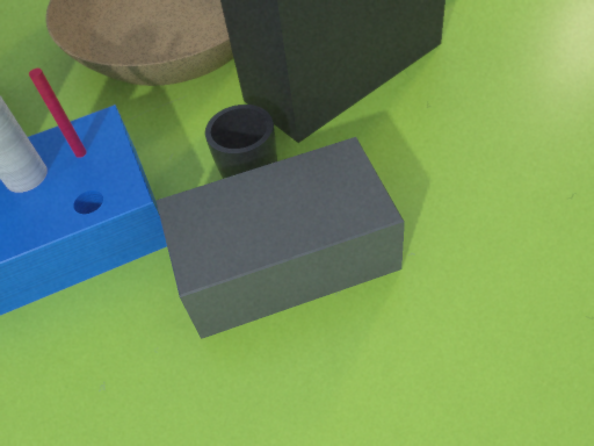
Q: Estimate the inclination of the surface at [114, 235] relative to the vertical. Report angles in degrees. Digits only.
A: 0
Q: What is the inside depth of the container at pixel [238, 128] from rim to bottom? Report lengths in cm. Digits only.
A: 2.3
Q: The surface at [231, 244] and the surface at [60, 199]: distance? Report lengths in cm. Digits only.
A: 8.3
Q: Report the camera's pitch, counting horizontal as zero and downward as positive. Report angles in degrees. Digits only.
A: 53
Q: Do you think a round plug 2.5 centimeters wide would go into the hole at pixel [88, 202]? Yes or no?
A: No
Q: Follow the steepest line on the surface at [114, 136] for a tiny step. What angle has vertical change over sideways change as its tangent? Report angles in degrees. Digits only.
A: 0
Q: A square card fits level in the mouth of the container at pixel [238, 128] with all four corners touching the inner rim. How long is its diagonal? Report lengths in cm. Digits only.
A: 2.6
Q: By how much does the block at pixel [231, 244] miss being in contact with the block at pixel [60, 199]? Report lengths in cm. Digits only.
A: 0.3
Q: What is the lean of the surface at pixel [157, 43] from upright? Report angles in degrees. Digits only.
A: 90
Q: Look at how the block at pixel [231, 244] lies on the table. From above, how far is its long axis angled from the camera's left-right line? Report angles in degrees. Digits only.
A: 18
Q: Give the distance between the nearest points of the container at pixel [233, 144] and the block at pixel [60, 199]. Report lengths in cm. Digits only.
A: 3.2
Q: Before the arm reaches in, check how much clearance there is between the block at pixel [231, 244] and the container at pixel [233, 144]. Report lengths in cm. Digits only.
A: 1.9
